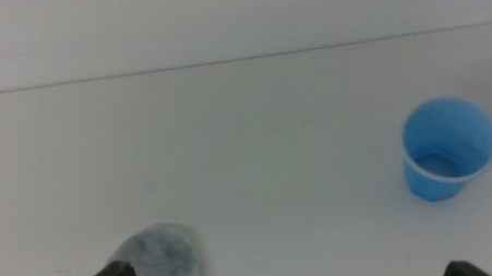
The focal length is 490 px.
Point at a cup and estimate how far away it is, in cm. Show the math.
Pixel: (450, 130)
Endpoints: (449, 98), (453, 196)
Size in the image = sqrt((453 - 449)^2 + (196 - 98)^2) = 98 px
True size ≈ 8.1 cm
Depth = focal length * true size / size in the image = 490 * 8.1 / 98 = 40.5 cm
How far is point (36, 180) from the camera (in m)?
0.506
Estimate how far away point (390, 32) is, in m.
0.496
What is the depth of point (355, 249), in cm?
41.9
